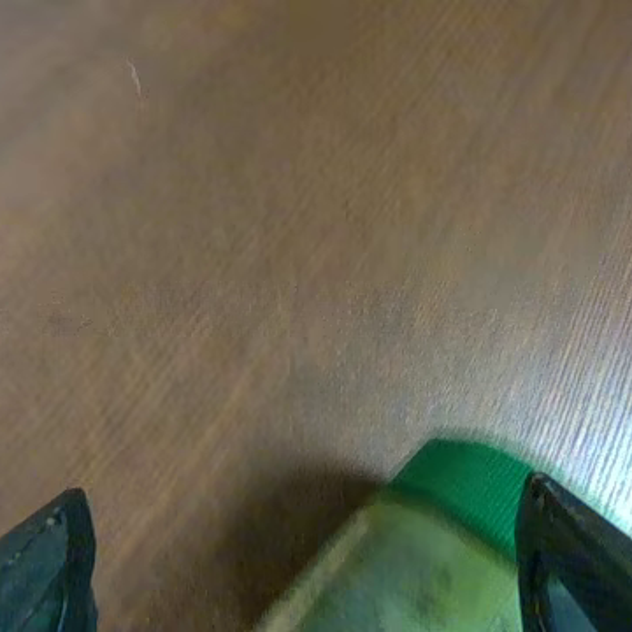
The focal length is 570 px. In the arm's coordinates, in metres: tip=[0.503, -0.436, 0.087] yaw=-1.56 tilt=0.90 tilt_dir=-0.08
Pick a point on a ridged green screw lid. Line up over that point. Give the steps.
Ridged green screw lid: at (459, 474)
Spot straight below the gripper: (255, 549)
Error right in the image ≈ 0.050 m
Error up in the image ≈ 0.015 m
Image right, in the arm's axes = (cos(yaw), sin(yaw)) = (cos(-1.56), sin(-1.56)) = (0.011, -1.000)
Image up, in the arm's axes = (-sin(yaw), cos(yaw)) = (1.000, 0.011)
Move = error right × image right + error up × image up = 0.050 × (0.011, -1.000) + 0.015 × (1.000, 0.011) = (0.016, -0.050) m
Target = tip + move = (0.503, -0.436) + (0.016, -0.050) = (0.519, -0.486) m
Distance to move = √(0.016² + (-0.050)²) = 0.052 m
Lined up to begin with (within 0.02 m)? 0.052 ≥ 0.02, so no
